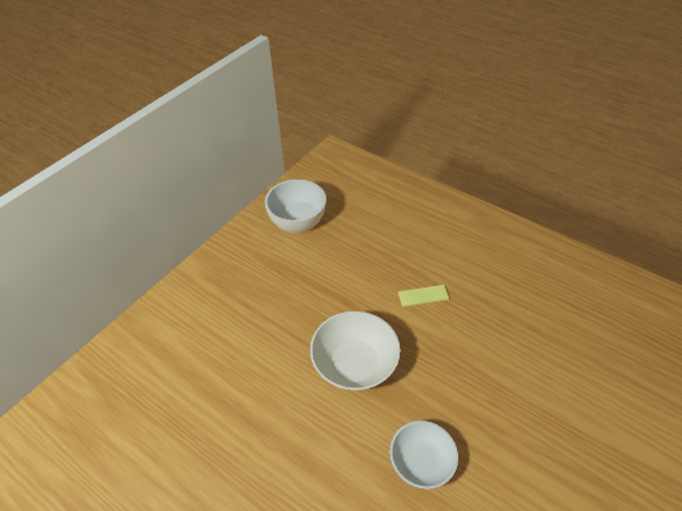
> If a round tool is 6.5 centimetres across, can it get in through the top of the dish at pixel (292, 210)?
yes
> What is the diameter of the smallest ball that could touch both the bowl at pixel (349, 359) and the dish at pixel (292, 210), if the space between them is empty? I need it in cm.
19.5
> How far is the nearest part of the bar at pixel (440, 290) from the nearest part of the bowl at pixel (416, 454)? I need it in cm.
20.0
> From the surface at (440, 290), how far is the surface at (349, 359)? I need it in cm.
19.4
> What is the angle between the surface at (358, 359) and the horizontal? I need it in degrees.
0
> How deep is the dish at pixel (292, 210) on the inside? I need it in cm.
4.0
